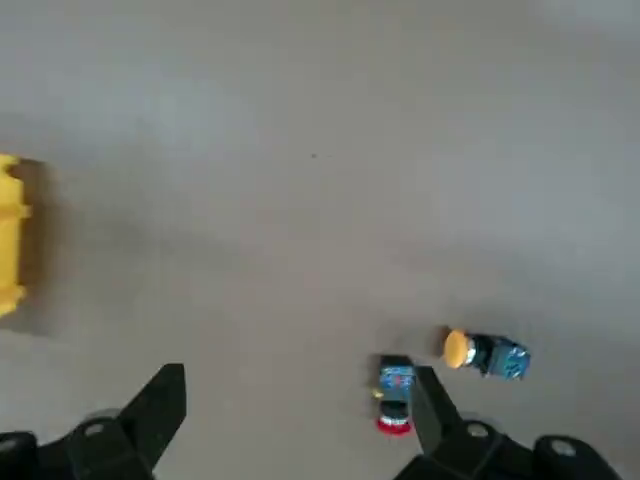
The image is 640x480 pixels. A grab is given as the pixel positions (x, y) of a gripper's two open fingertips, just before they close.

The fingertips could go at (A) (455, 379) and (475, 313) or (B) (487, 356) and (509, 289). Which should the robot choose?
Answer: A

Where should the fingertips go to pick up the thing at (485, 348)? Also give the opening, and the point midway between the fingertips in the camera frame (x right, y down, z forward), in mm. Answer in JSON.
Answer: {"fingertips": [[475, 378], [489, 327]], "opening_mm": 60, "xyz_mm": [173, 116, 415]}

